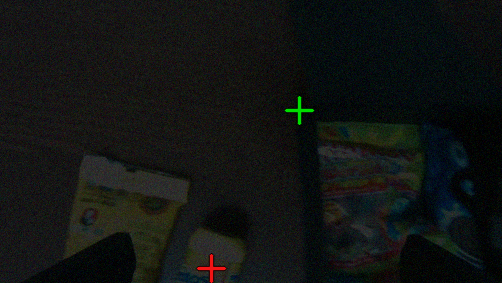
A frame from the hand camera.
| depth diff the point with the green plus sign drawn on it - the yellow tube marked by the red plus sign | 9.4 centimeters |
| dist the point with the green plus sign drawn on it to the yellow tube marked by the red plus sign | 20.0 centimeters |
